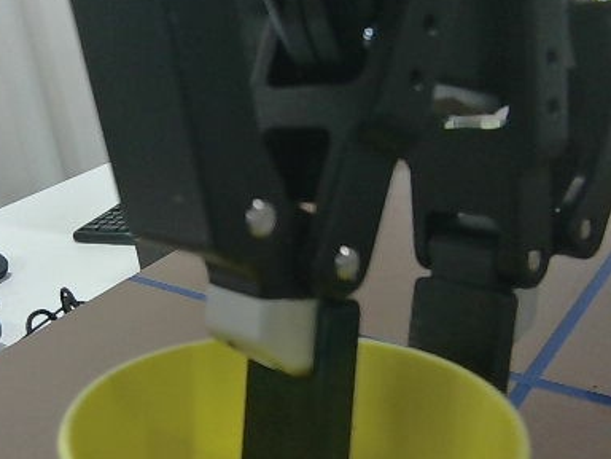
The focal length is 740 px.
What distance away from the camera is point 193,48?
0.106 meters

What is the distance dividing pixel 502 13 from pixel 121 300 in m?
0.577

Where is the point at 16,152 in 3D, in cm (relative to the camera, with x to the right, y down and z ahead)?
(-102.9, -27.6, 254.9)

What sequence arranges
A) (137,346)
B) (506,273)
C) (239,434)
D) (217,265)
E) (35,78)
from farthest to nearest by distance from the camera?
(35,78)
(137,346)
(506,273)
(239,434)
(217,265)

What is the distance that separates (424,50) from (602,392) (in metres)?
0.415

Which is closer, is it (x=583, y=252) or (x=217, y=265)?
(x=217, y=265)

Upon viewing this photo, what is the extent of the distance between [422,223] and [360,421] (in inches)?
2.27

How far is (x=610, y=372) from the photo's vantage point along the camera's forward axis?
0.506 metres

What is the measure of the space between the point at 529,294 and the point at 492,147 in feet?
0.128

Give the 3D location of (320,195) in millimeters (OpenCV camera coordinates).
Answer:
(2, -6, 127)

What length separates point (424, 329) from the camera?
0.193m

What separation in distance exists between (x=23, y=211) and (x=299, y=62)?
1270mm

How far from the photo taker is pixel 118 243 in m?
1.088

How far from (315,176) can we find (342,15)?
0.091 ft

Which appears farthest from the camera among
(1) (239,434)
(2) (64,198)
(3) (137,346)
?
(2) (64,198)

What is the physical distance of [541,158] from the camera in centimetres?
16.5

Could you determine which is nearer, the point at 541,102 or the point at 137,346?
the point at 541,102

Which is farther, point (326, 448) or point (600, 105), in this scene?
point (600, 105)

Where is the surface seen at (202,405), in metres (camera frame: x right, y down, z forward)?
(-0.022, 0.037, 0.155)

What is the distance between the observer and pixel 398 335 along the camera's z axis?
0.573 metres

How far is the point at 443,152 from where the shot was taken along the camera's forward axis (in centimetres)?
18.0

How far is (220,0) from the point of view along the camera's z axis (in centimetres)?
10.8

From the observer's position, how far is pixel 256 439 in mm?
136
